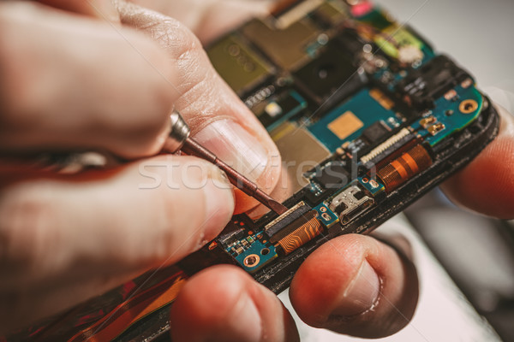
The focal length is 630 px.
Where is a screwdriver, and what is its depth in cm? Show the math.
Pixel: (206, 154)
Endpoints: (170, 118), (283, 213)
Apparent size = sqrt((283 - 170)^2 + (213 - 118)^2) = 148 px
Actual size ≈ 2.6 cm
Distance from the camera = focal length * actual size / apparent size = 630 * 2.6 / 148 = 11.1 cm
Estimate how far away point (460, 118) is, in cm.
12.6
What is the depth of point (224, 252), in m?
0.116
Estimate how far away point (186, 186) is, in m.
0.105
